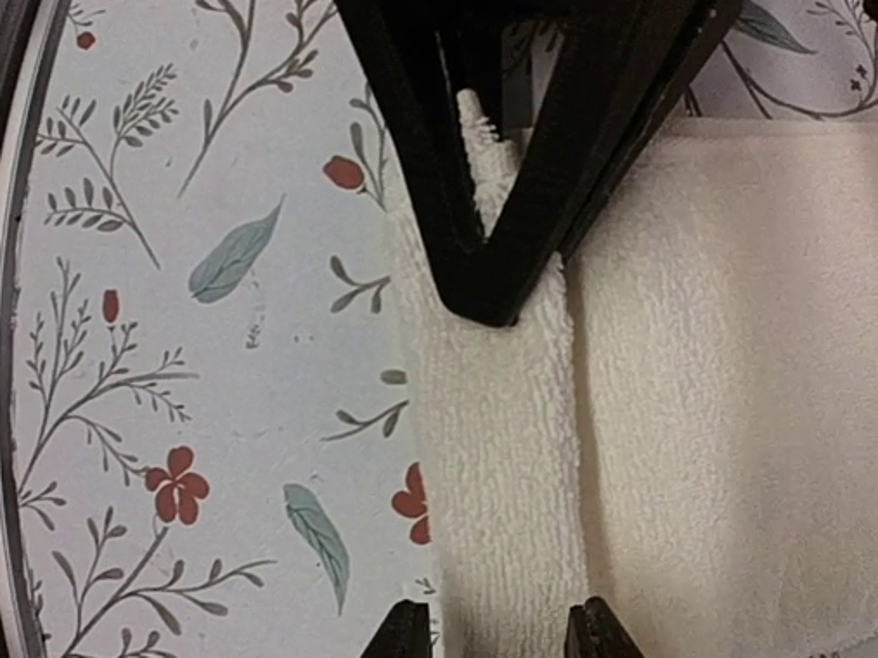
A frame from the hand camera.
Query: How far apart are the jaw tips and the small cream-white terry towel at x=768, y=442? Round it.
Result: 7 cm
